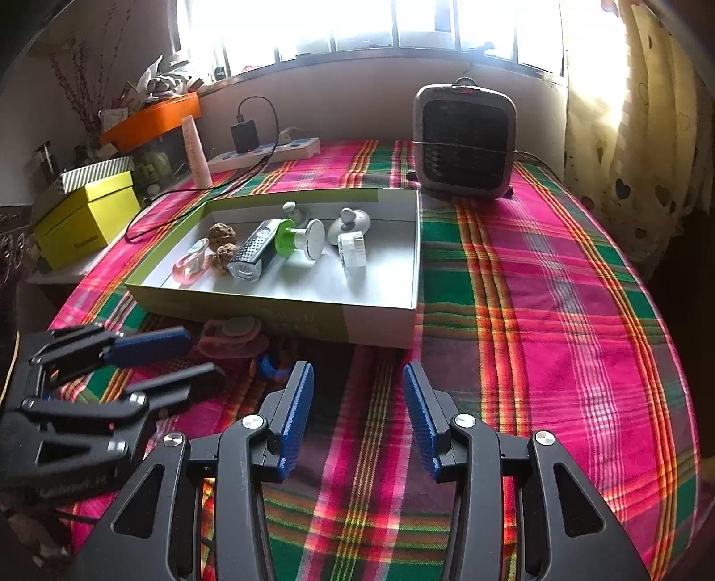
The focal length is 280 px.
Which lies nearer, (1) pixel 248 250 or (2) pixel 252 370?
(2) pixel 252 370

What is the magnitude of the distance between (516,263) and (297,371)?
0.642ft

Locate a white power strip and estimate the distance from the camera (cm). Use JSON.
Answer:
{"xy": [268, 152], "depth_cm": 45.1}

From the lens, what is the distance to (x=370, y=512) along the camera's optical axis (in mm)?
98

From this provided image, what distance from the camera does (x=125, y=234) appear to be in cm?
34.8

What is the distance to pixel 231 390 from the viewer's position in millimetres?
149

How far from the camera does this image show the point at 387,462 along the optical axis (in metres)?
0.116

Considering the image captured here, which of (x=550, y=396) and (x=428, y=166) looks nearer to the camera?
(x=550, y=396)

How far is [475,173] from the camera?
261mm

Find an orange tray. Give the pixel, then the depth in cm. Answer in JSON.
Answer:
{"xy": [152, 118], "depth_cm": 37.0}

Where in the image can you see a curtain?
(634,134)

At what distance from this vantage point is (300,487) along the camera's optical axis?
0.109 meters

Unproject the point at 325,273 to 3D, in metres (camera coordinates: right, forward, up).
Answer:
(-0.023, 0.212, 0.021)

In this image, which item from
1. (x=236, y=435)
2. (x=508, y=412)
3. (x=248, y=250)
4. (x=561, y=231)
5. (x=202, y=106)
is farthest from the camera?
(x=202, y=106)

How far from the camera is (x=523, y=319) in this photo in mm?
165

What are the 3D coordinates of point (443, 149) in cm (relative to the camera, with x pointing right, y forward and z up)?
(9.6, 25.9, 16.5)

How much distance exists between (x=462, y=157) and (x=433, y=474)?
295mm

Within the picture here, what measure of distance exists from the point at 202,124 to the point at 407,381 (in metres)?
0.792

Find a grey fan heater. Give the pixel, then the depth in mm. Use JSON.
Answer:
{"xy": [465, 142], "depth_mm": 243}

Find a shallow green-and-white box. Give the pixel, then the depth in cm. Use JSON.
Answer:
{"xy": [380, 320], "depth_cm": 14.4}

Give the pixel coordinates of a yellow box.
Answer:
[85, 214]

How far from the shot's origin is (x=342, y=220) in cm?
22.8

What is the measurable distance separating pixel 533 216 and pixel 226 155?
1.903 ft
